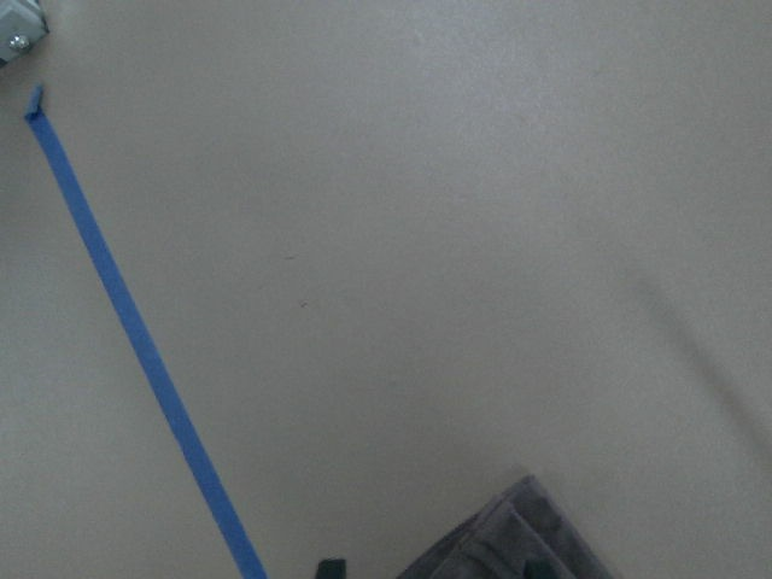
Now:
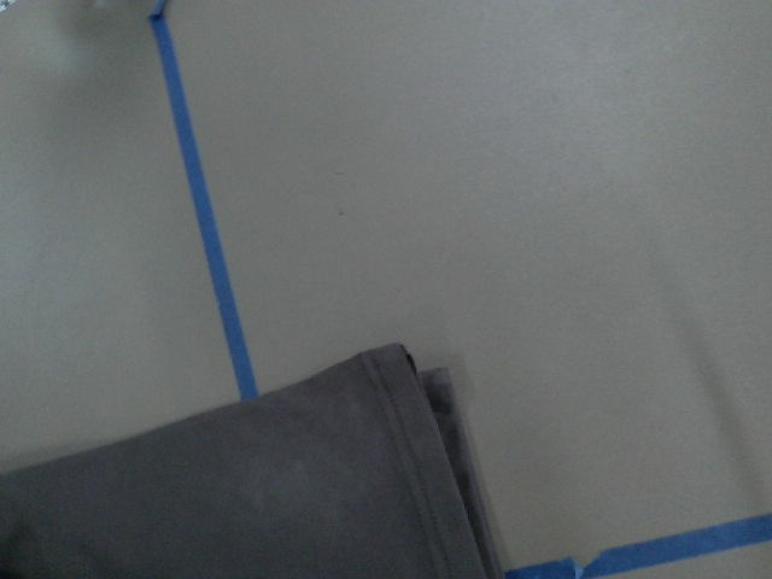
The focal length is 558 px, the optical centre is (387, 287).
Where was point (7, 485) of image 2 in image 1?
out of view
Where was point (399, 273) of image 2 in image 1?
[388, 362]
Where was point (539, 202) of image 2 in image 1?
[531, 246]
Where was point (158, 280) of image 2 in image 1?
[102, 427]
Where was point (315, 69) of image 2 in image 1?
[234, 141]
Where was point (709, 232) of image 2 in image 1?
[735, 243]
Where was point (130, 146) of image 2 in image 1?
[35, 273]
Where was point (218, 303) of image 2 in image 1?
[181, 441]
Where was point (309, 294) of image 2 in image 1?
[287, 409]
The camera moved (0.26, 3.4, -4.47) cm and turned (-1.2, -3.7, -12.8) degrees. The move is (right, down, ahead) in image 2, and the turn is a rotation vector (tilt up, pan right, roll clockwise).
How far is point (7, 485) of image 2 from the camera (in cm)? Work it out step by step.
In image 1: out of view, so can't triangulate
Depth by eye ≈ 31.1 cm
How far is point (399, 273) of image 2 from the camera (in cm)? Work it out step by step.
In image 1: (388, 362)
Lens distortion: small
With the camera's turn undone = (388, 362) rotated by (1.2, 3.7, 12.8) degrees = (408, 353)
Disparity in y = 353 - 273 = 80 px
Pixels from centre = 353 - 287 = 66 px
Depth = (focal length * move down - pixels from centre * move ahead) / disparity = (558 * 3.4 - 66 * (-4.47)) / 80 = (1897.2 - (-295.02)) / 80 = 2192.22 / 80 = 27.4 cm
